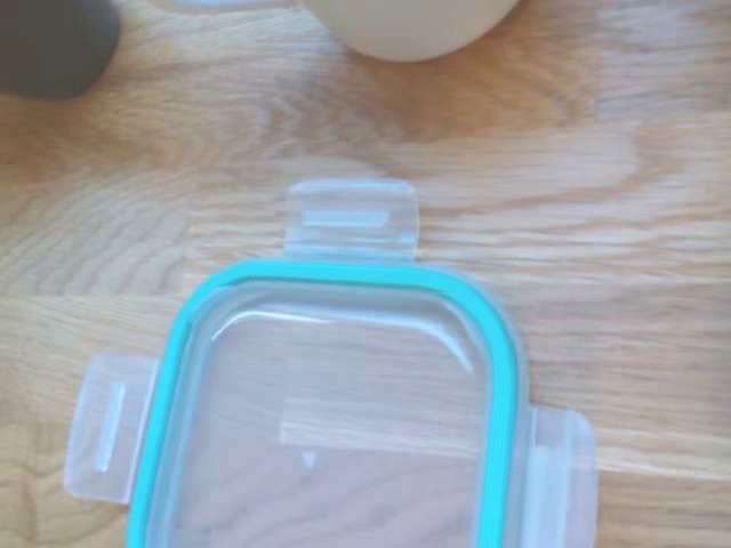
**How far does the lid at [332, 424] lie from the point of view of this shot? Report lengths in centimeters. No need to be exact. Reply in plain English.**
The lid at [332, 424] appears at a camera distance of 22 cm.

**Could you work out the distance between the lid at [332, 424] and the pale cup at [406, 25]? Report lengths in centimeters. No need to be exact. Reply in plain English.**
From the lid at [332, 424] to the pale cup at [406, 25] it is 13 cm.

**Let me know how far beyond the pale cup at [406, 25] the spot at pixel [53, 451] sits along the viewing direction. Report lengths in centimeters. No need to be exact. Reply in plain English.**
From the viewpoint, the spot at pixel [53, 451] is farther than the pale cup at [406, 25] by approximately 5 cm.

